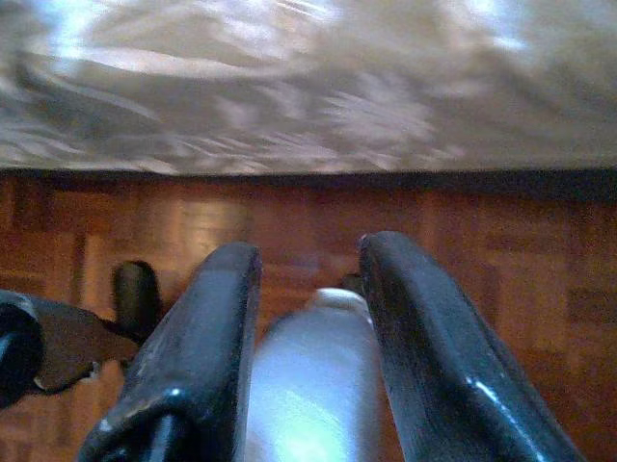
Along the viewing direction, how far away is the surface at (209,220)?
=> 68.0 centimeters
please estimate depth for the surface at (365,276)
=> 9.9 centimeters
Which one is closer up, the surface at (465,220) or the surface at (33,342)?
=> the surface at (33,342)
Let me check the distance from the surface at (155,20) to the surface at (33,342).
=> 31.9 centimeters
Which is farther from the spot the photo was taken from, the surface at (414,146) or the surface at (155,20)?
=> the surface at (414,146)
